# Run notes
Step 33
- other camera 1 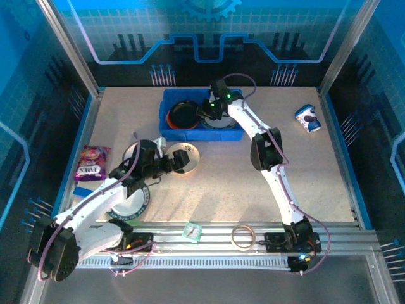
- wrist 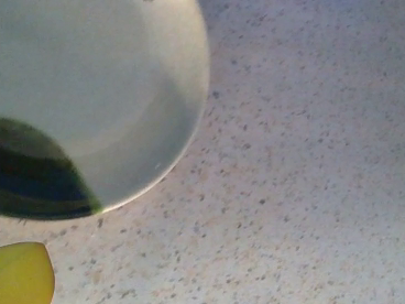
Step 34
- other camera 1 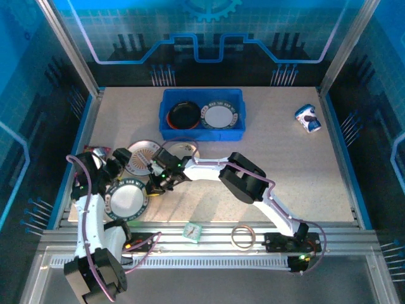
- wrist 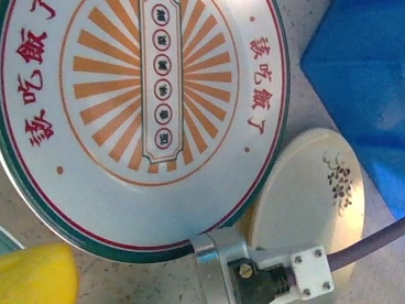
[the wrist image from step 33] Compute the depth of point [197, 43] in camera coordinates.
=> approx. 22.9cm
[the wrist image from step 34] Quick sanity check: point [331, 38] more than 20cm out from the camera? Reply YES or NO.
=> YES
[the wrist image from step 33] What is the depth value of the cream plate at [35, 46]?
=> approx. 20.0cm
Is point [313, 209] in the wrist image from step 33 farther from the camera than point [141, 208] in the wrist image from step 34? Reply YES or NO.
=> YES
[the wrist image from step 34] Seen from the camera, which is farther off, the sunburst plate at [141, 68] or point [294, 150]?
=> point [294, 150]
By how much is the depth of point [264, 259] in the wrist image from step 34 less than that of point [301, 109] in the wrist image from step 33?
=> 11.2cm
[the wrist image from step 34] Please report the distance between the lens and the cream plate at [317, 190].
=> approx. 34.3cm
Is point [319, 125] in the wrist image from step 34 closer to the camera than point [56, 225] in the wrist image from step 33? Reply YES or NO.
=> NO
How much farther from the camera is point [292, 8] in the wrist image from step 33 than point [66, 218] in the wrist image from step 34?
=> 11.3cm
